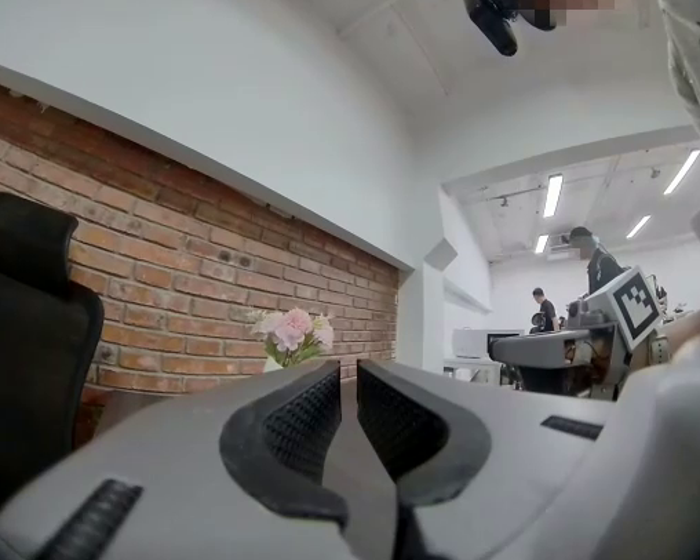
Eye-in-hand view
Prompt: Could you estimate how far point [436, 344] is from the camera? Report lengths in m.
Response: around 1.472 meters

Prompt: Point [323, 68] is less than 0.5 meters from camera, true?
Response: no

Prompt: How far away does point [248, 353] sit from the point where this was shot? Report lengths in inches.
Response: around 26.7 inches

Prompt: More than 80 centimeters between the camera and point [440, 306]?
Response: yes

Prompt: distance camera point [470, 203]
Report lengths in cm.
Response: around 310.4 centimeters

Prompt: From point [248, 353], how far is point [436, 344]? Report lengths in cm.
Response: around 129.1 centimeters

